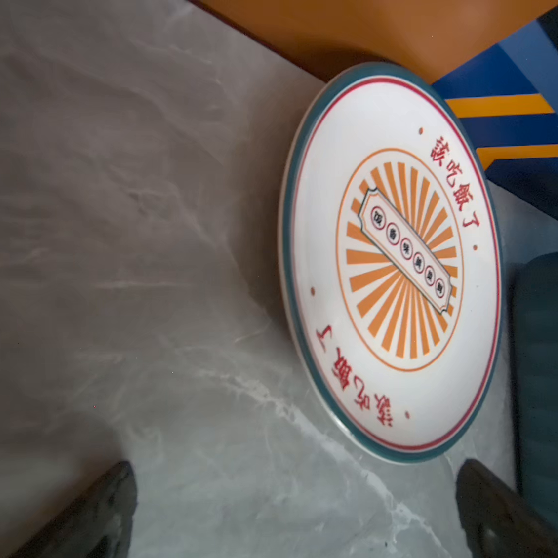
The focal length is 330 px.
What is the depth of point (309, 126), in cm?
12.4
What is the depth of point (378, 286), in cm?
16.4
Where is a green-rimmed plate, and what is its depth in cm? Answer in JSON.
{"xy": [387, 239], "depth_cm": 17.1}
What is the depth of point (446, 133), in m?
0.197
